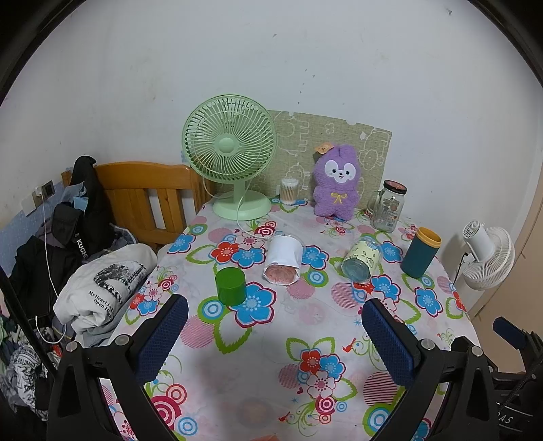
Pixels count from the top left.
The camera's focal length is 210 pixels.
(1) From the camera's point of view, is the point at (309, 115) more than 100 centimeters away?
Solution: no
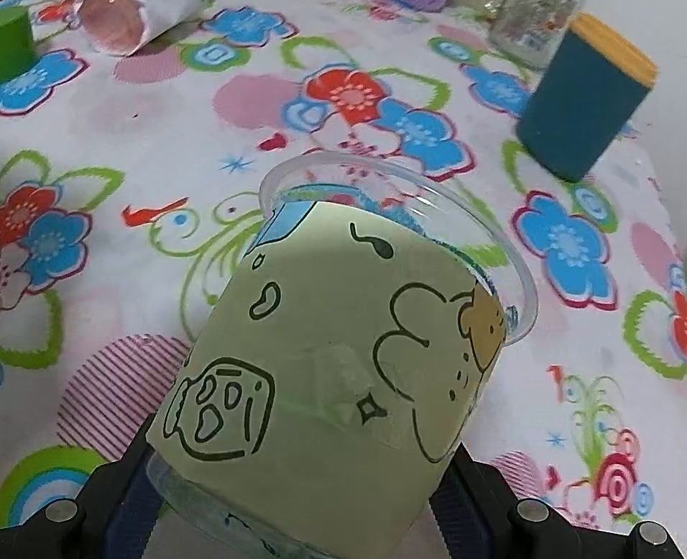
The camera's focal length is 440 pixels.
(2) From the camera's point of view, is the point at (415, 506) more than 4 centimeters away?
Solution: yes
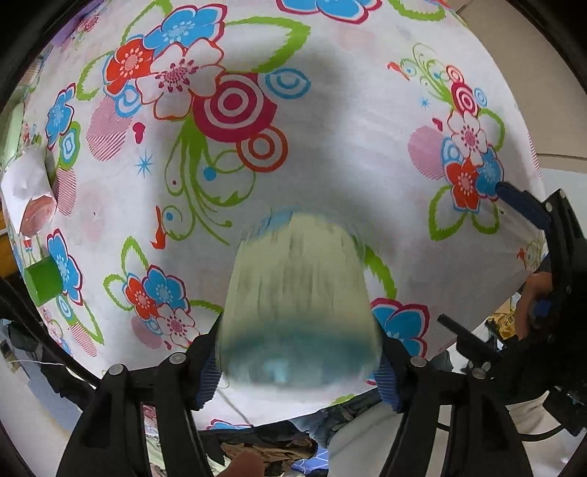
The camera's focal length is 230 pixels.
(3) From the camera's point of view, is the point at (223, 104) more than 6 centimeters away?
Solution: yes
